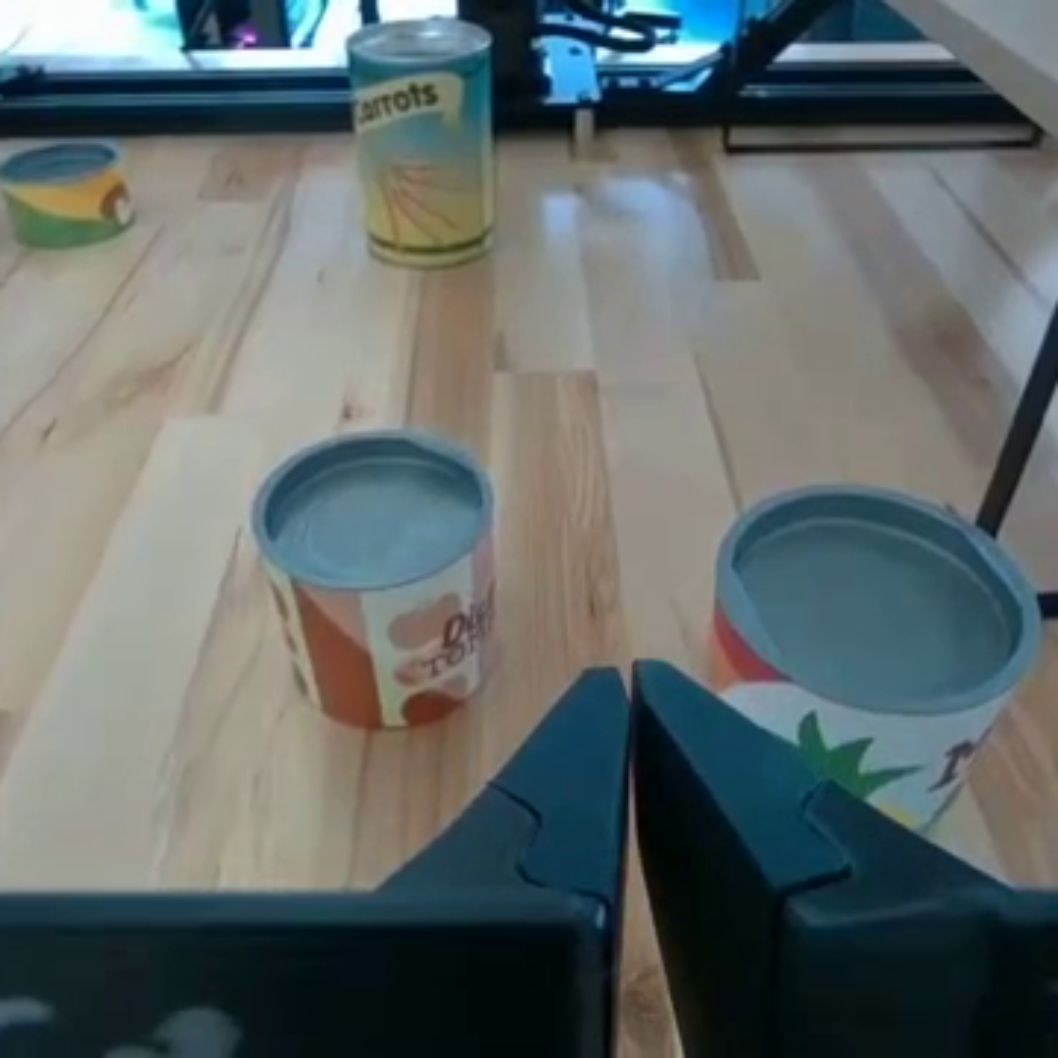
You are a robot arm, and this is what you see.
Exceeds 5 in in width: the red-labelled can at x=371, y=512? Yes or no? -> no
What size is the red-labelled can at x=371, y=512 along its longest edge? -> 3.3 in
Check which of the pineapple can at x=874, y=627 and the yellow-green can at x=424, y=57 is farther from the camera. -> the yellow-green can
